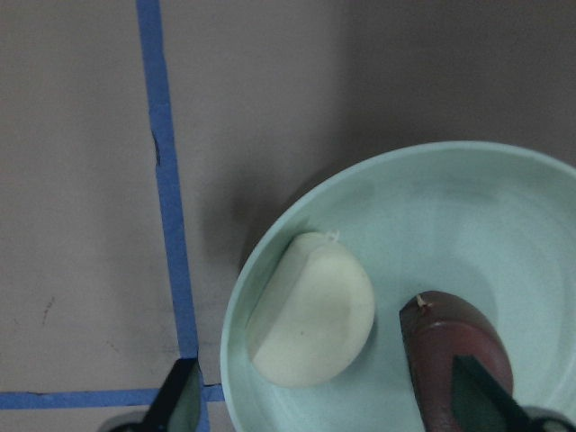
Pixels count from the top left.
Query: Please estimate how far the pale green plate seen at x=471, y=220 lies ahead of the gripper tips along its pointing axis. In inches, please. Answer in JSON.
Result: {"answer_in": 1.5}
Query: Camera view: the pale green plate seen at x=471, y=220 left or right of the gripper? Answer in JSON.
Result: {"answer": "right"}
